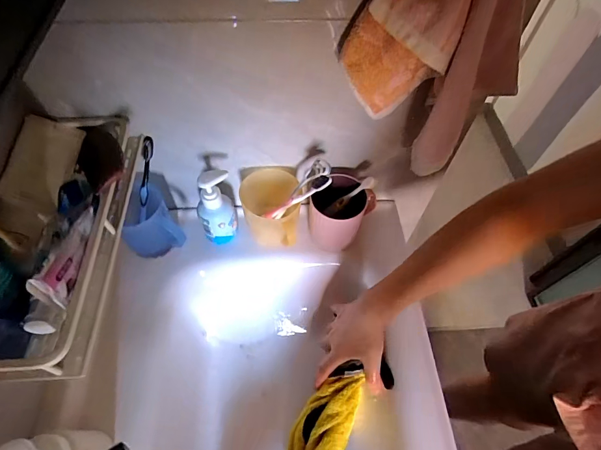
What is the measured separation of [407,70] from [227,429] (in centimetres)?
57.1

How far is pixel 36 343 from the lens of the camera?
334mm

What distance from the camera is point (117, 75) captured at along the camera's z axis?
40.3cm

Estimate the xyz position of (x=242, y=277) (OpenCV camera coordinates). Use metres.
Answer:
(-0.097, 0.088, 0.604)

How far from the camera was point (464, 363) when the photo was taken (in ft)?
3.377

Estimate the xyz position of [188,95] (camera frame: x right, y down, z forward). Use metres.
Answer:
(-0.132, -0.153, 0.428)

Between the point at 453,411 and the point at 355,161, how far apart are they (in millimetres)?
795

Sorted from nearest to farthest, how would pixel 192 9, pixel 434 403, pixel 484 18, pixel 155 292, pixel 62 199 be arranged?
pixel 484 18 < pixel 192 9 < pixel 62 199 < pixel 434 403 < pixel 155 292

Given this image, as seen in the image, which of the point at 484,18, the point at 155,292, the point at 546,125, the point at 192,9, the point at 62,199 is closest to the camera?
the point at 484,18

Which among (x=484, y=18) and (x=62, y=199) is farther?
(x=62, y=199)

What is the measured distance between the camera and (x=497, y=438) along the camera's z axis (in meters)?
1.174

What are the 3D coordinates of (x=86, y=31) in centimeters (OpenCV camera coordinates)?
(-21.3, -19.2, 36.0)

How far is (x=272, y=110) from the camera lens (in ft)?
1.500

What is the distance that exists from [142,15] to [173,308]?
42.0 cm

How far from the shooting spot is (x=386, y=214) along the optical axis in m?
0.632

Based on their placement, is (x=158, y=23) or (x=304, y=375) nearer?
(x=158, y=23)

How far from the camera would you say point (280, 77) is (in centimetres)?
42.0

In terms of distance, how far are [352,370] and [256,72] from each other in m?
0.419

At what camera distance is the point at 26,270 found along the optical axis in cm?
34.4

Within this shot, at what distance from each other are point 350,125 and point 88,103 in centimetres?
32.3

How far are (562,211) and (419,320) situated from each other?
0.818 feet

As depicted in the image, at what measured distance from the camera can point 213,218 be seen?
1.730ft

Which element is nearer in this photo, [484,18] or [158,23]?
[484,18]
